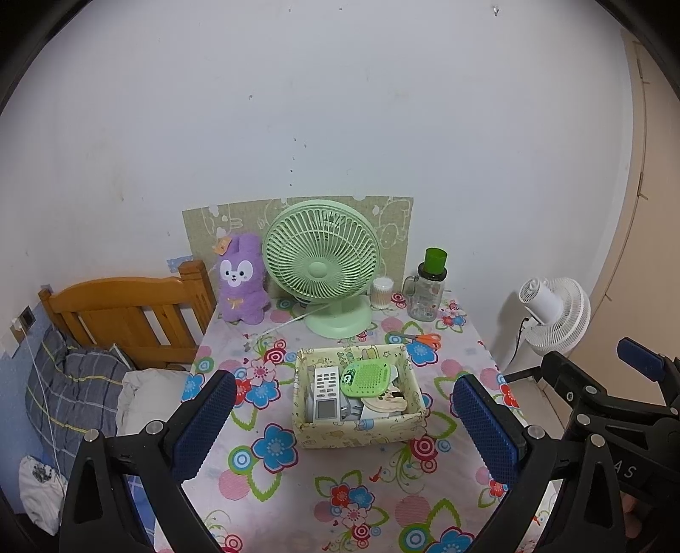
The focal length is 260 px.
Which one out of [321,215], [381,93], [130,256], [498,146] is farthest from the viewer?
[130,256]

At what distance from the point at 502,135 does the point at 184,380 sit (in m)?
1.060

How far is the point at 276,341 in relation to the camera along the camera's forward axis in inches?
23.58

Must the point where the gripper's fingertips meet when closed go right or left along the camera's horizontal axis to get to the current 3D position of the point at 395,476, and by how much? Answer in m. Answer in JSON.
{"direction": "right", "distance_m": 0.085}

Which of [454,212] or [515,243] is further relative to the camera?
[515,243]

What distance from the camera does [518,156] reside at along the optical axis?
53.9 cm

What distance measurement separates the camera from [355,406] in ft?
1.388

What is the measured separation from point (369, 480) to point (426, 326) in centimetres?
40.6

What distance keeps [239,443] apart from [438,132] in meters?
0.787

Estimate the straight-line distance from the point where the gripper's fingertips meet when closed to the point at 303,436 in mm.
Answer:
283

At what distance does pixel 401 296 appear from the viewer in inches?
29.40

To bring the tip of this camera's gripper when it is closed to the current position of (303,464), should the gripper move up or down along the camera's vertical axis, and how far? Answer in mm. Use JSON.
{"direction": "down", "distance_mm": 241}

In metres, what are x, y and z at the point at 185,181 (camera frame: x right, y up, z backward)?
(-0.389, 0.286, -0.510)

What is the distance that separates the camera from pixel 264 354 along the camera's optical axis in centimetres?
56.1

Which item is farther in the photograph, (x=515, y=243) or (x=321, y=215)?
(x=515, y=243)

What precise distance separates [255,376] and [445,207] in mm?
624

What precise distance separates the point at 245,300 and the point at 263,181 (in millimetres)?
288

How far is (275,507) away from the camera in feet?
0.978

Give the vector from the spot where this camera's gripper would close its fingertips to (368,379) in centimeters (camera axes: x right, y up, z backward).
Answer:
(4.3, -10.3, -29.4)

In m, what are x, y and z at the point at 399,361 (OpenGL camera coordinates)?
(0.104, -0.117, -0.464)

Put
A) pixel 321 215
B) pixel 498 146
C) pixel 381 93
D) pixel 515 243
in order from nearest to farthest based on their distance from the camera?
pixel 321 215, pixel 381 93, pixel 498 146, pixel 515 243

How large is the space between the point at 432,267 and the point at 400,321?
165 mm

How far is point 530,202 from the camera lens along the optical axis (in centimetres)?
62.6

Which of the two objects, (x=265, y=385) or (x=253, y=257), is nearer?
(x=265, y=385)

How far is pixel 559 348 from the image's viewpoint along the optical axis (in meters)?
0.605

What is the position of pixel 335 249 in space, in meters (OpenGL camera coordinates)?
(-0.013, 0.080, -0.424)

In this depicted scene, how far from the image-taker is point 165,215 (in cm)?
54.9
